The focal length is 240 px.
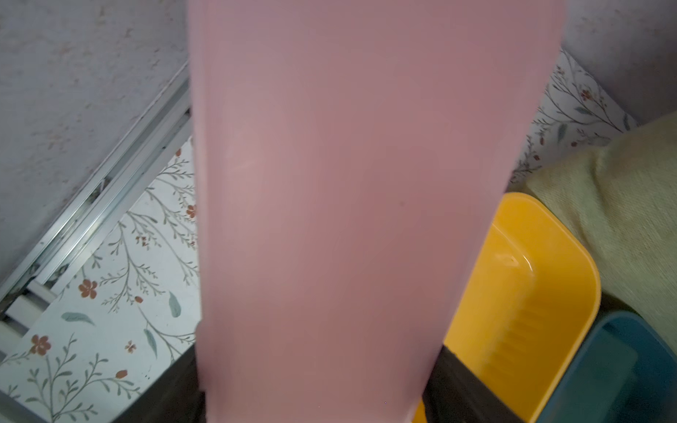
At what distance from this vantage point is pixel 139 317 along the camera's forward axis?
236mm

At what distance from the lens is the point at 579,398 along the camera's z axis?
0.928ft

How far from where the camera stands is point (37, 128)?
0.198m

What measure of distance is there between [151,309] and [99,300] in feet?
0.165

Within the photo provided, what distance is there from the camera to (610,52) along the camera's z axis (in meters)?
0.363

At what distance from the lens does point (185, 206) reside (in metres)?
0.249

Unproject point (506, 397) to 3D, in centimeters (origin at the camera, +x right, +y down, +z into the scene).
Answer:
(18.1, 18.9, 27.9)

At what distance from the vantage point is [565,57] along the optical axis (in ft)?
1.185

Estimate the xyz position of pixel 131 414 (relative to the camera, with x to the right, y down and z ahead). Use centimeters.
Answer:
(-5.4, 5.0, 6.0)

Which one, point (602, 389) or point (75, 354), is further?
point (602, 389)

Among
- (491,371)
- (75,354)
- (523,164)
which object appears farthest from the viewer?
(523,164)

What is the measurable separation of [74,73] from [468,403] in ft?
1.113

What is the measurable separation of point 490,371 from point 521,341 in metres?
0.049

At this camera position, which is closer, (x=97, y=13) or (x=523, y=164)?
(x=97, y=13)

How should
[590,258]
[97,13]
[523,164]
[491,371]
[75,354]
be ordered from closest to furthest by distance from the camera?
[97,13] < [75,354] < [590,258] < [491,371] < [523,164]

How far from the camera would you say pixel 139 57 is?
0.238 m

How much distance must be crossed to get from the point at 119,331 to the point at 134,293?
0.038 metres

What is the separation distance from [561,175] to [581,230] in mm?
59

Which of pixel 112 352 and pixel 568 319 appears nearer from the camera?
pixel 112 352

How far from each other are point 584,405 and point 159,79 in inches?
22.85

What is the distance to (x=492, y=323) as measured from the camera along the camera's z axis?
12.38 inches

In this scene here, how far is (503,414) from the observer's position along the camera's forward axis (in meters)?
0.067

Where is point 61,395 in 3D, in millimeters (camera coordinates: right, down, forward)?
(-271, 169, 219)
